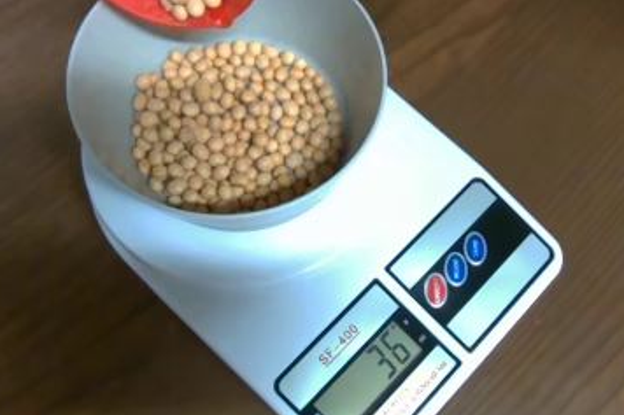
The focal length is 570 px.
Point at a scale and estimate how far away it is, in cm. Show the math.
Position in the image: (354, 303)
Endpoints: (201, 337), (421, 117)
Span in pixels = sqrt((421 - 201)^2 + (337 - 117)^2) = 311 px
True span ≈ 15.1 cm
Distance = focal length * true span / span in pixels = 570 * 15.1 / 311 = 27.7 cm
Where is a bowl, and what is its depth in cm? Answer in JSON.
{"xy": [307, 16], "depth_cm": 24.7}
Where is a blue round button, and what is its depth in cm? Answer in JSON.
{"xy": [475, 247], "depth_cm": 27.3}
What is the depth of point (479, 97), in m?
0.318
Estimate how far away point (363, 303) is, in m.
0.258
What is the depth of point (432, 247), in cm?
26.9
